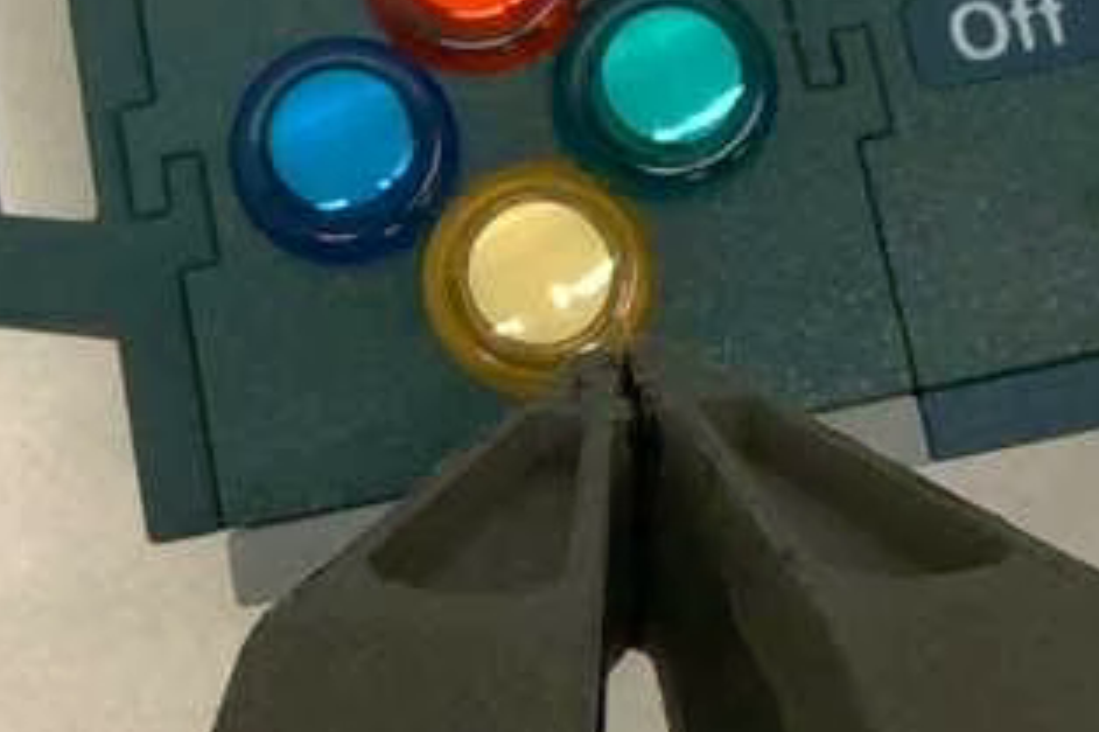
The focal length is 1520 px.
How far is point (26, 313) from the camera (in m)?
0.215
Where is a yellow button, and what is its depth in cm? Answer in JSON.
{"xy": [540, 246], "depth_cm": 21.0}
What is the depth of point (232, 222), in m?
0.217
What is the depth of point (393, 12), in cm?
21.8
